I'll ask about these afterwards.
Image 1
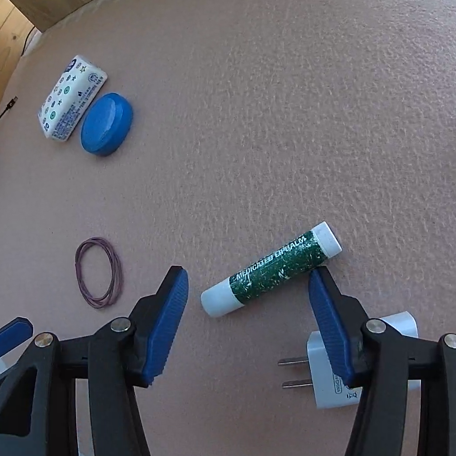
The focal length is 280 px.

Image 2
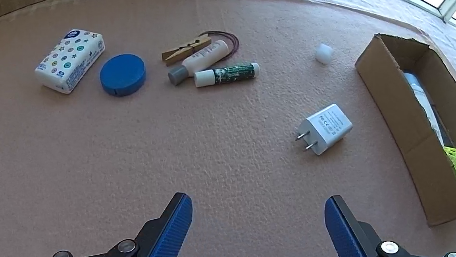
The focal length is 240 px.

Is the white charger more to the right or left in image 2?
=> Right.
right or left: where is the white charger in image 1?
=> Right.
